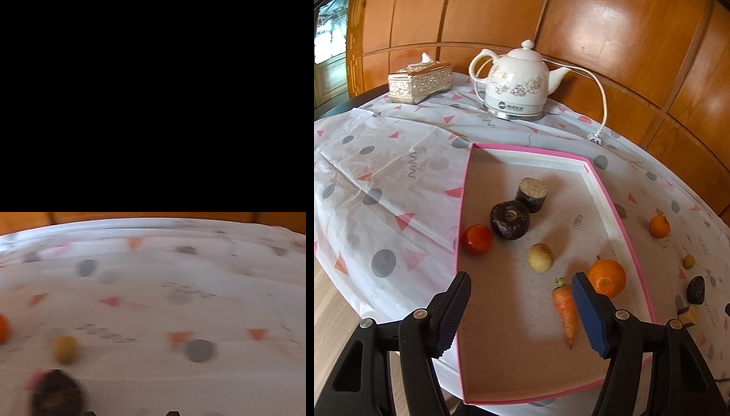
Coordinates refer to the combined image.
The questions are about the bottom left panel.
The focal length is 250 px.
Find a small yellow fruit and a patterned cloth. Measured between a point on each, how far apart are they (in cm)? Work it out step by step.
Small yellow fruit: at (65, 348), depth ≈ 21.9 cm
Patterned cloth: at (258, 353), depth ≈ 21.3 cm
Difference across the image ≈ 17.8 cm
Depth difference = 21.9 − 21.3 = 0.6 cm
Straight-line distance = √(difference across the image² + depth difference²) = √(17.8² + 0.6²) = 17.8 cm
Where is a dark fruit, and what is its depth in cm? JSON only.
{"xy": [56, 400], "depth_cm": 17.4}
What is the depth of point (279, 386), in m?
0.18
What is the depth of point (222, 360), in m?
0.21
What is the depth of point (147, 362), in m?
0.22
